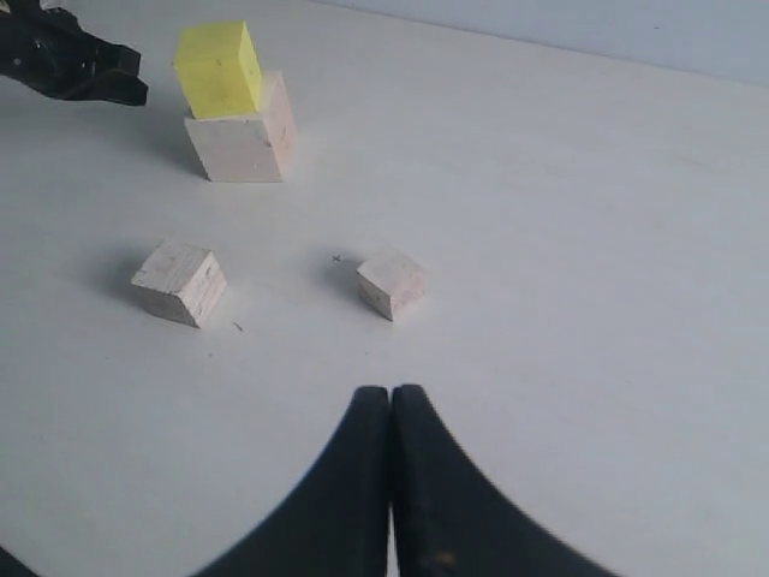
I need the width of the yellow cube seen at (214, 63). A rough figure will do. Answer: 0.07 metres
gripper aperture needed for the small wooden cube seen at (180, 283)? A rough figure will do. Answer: 0.07 metres
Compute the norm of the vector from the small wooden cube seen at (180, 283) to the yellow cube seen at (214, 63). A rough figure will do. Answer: 0.19 metres
